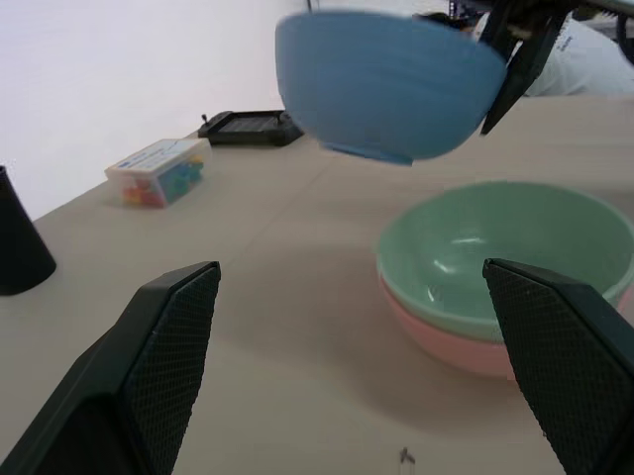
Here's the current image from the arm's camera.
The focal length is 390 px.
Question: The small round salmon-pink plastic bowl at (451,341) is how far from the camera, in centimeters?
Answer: 19.0 cm.

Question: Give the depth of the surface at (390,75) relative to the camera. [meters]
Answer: 0.190 m.

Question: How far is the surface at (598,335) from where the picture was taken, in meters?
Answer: 0.063 m.

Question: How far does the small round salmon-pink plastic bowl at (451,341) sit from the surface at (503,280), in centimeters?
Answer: 11.0 cm.

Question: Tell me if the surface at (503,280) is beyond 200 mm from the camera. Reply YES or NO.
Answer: NO.

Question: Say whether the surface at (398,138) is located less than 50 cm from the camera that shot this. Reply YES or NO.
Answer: YES.

